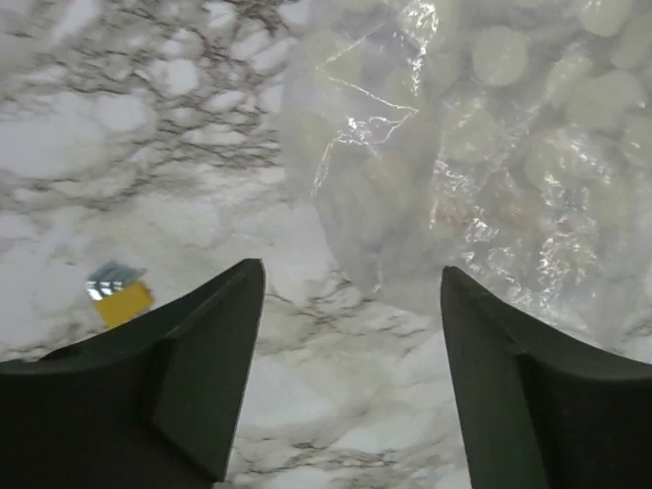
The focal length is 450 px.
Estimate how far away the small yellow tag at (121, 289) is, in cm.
28.2
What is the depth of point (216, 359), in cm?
10.5
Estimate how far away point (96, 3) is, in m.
0.271
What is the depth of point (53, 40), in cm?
27.4
